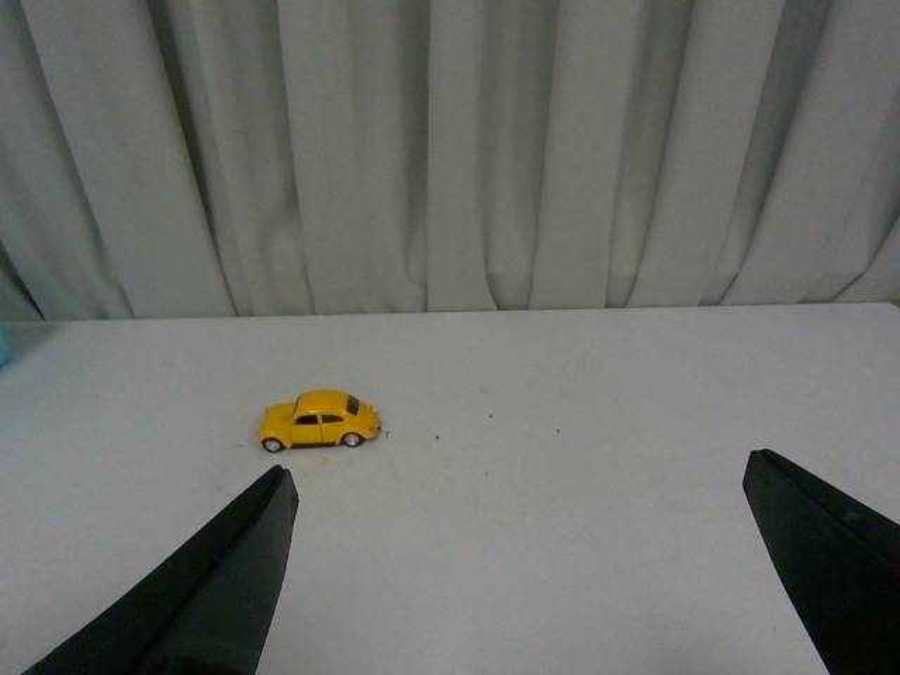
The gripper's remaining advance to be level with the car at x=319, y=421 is 11 in.
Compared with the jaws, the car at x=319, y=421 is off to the left.
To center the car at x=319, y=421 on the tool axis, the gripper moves 5 in left and 8 in down.
